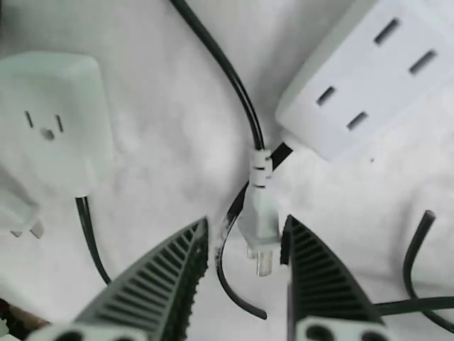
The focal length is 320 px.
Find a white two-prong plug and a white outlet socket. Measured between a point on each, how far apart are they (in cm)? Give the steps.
White two-prong plug: pixel (259, 217), depth: about 13.2 cm
White outlet socket: pixel (369, 79), depth: about 9.8 cm
Difference across the image: about 5.6 cm
Depth difference = 13.2 - 9.8 = 3.4 cm
Total distance = sqrt(difference across the image^2 + depth difference^2) = sqrt(5.6^2 + 3.4^2) = 6.6 cm
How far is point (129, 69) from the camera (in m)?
0.14
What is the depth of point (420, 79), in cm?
9.4
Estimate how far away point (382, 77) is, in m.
0.10
